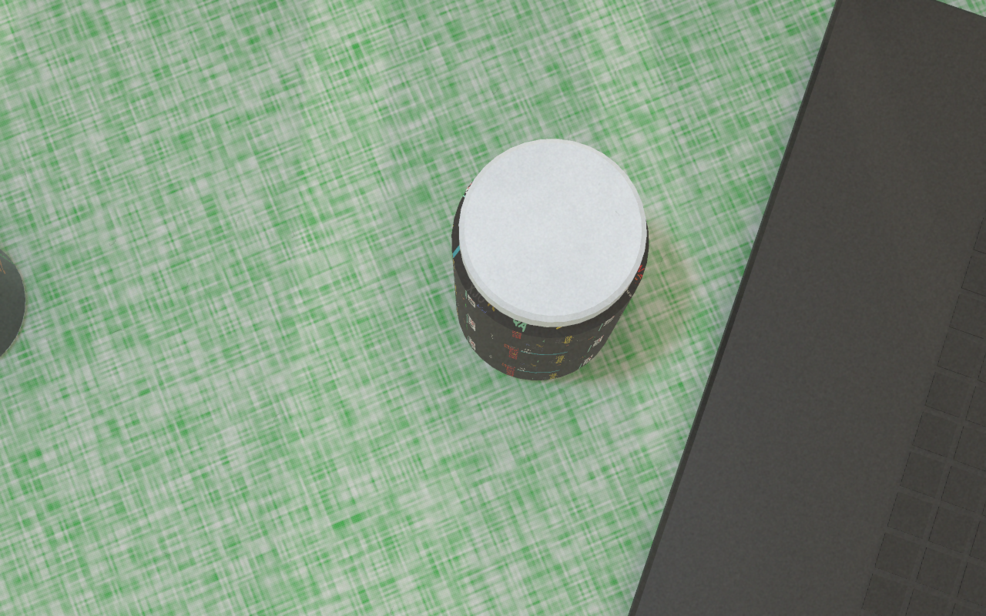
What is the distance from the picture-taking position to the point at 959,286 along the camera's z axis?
67.3cm

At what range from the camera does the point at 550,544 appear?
663 millimetres

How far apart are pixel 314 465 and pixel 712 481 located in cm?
17.9

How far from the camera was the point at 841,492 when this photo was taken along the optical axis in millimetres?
657

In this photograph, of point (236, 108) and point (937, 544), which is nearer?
point (937, 544)

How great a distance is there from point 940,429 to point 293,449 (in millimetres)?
291

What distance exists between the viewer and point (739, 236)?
0.688 m

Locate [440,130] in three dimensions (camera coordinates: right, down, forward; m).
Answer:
(-0.025, -0.084, 0.696)

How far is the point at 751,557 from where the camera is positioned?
65.1 centimetres

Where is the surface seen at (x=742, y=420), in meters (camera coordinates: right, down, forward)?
(0.112, 0.050, 0.662)

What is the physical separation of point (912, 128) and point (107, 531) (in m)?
0.411

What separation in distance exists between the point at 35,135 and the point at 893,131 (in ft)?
1.312

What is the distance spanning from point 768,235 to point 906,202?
6.6cm

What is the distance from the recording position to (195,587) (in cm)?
65.8

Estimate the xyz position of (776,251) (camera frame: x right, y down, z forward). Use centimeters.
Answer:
(13.0, -2.6, 67.5)

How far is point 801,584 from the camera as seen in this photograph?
2.131 ft

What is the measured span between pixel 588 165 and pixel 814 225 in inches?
7.15

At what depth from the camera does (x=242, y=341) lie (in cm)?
67.7

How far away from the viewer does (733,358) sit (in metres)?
0.666
